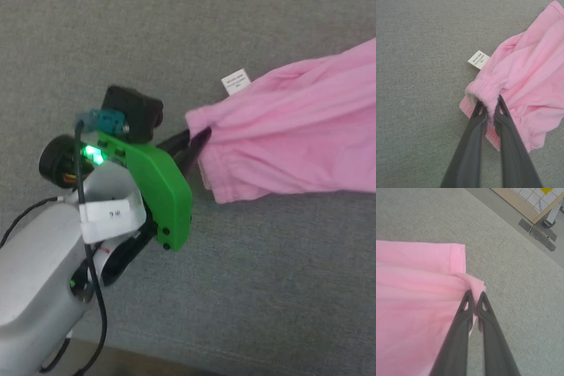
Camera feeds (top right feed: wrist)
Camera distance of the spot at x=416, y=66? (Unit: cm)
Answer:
I'd estimate 17.9 cm.
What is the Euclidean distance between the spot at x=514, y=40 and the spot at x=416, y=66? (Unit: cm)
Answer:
Best guess: 15.1 cm.
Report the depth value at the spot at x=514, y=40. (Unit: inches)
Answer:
7.7 in.
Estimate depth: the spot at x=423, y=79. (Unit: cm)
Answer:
17.4 cm.
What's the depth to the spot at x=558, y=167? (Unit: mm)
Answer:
Approximately 158 mm.
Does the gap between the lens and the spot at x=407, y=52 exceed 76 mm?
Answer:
Yes
